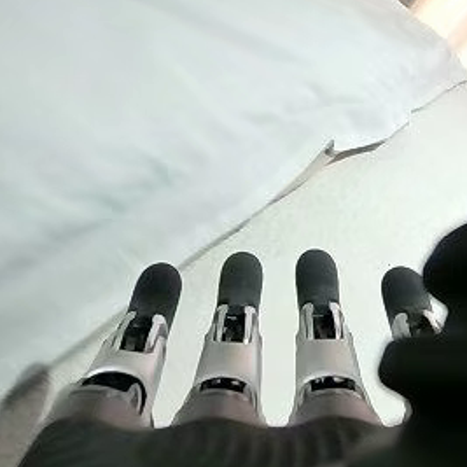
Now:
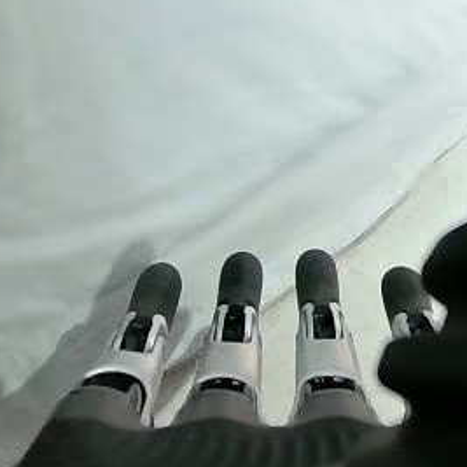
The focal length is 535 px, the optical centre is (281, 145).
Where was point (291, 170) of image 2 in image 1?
[5, 273]
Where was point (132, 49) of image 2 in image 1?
out of view
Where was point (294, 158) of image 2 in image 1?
[12, 260]
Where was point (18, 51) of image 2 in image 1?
out of view
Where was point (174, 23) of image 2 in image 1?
out of view
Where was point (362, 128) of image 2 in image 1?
[102, 227]
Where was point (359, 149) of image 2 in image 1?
[93, 249]
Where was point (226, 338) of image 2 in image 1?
on the gripper
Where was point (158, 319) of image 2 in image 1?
on the gripper
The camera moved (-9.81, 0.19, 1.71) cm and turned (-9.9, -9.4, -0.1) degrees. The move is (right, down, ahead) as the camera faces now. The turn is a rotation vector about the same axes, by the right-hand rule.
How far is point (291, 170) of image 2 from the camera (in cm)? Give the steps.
In image 1: (5, 273)
Lens distortion: small
Without the rotation = (5, 273) rotated by (9.9, 9.4, 0.1) degrees = (113, 173)
Parallax in x = 113 − 291 = -178 px
Pixels from centre = 113 − 281 = -168 px
Depth = (focal length × move right − pixels from centre × move ahead) ÷ parallax = (535 × (-9.81) − (-168) × 1.71) ÷ (-178) = (-5248.35 − (-287.28)) ÷ (-178) = -4961.07 ÷ (-178) = 27.9 cm
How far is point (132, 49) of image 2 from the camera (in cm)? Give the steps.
In image 1: out of view, so can't triangulate
Depth ≈ 27.9 cm
